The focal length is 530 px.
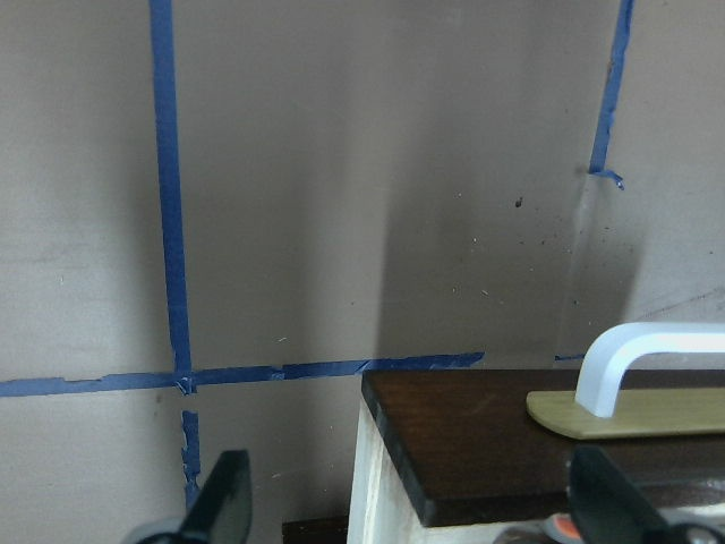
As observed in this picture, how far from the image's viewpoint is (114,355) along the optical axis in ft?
0.946

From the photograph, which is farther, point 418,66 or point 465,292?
point 465,292

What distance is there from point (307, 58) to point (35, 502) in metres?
0.294

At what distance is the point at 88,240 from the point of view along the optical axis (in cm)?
26.7

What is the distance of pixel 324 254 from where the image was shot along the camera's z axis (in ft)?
0.973

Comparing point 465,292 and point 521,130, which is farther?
point 465,292

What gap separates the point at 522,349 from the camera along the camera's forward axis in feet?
1.135

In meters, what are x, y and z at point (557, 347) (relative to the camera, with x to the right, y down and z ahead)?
(0.129, 0.049, 0.352)

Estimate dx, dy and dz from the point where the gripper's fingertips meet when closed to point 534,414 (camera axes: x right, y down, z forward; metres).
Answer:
(0.046, -0.009, 0.020)

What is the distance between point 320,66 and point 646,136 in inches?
7.92

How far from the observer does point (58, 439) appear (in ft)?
0.971

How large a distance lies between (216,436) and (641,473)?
0.780 feet

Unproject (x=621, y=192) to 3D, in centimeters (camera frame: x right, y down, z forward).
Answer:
(15.9, -5.1, 32.6)

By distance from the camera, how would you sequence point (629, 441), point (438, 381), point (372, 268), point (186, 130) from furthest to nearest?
1. point (372, 268)
2. point (186, 130)
3. point (438, 381)
4. point (629, 441)

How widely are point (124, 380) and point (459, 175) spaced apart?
0.726 feet

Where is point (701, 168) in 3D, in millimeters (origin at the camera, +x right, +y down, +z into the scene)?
(214, -67, 333)

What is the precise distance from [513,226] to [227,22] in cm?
19.2

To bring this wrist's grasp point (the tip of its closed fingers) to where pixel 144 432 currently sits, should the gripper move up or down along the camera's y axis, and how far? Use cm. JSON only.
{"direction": "down", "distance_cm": 3.5}

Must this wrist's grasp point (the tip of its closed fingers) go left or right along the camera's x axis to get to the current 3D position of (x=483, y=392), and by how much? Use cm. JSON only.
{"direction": "right", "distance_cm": 3.1}

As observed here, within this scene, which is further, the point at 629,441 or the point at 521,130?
the point at 521,130

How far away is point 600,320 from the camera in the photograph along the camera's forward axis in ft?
1.157

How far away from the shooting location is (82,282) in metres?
0.273

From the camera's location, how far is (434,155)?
11.53 inches

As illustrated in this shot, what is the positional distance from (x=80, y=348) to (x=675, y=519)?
28.2 centimetres

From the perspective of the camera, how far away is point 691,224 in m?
0.345

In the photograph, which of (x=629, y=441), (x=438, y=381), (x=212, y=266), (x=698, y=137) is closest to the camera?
(x=629, y=441)

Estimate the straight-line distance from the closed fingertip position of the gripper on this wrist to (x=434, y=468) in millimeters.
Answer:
15
